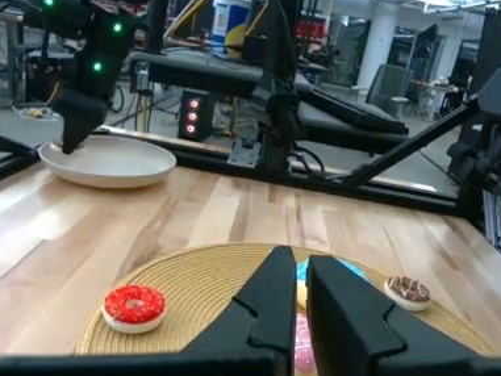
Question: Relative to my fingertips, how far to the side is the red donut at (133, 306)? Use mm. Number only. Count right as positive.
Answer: -115

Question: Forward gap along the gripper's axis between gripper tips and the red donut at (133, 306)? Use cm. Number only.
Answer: 18.5

